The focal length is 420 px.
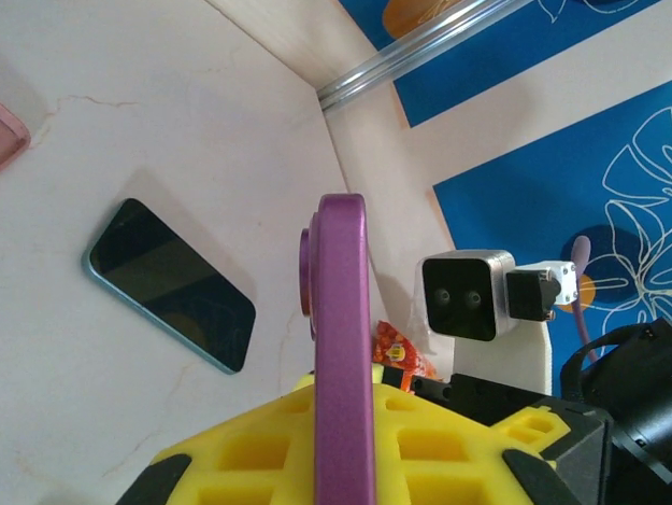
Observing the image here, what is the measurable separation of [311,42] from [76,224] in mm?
519

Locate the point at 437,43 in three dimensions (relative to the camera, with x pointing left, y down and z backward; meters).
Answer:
(-0.170, -0.351, -0.704)

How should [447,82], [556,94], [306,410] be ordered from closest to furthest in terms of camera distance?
1. [306,410]
2. [556,94]
3. [447,82]

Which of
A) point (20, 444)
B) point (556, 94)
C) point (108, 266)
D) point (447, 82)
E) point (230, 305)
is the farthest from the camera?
point (447, 82)

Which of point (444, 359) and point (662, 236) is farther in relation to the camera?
point (444, 359)

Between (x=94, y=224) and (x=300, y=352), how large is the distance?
0.744ft

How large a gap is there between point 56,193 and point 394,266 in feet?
1.763

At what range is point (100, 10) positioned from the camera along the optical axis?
357 millimetres

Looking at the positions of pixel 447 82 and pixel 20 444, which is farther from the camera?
pixel 447 82

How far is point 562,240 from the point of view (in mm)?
611

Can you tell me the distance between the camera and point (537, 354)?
0.191 meters

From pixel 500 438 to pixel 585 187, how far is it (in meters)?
0.643

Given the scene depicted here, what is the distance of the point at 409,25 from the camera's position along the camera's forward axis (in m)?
0.684

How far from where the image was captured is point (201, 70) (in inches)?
18.15

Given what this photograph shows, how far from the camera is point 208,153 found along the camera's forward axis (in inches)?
16.42

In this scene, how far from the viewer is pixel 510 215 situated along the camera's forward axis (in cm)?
64.6

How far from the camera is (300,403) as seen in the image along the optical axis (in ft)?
0.266

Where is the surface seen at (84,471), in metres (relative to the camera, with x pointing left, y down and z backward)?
(0.131, 0.114, -0.221)

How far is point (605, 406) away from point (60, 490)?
27.8cm

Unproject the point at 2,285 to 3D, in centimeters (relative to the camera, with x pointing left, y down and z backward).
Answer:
(17.4, 1.7, -22.0)

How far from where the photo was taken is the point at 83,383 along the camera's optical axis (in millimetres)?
236

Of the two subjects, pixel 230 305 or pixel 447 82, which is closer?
pixel 230 305

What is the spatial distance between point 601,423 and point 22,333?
0.266m
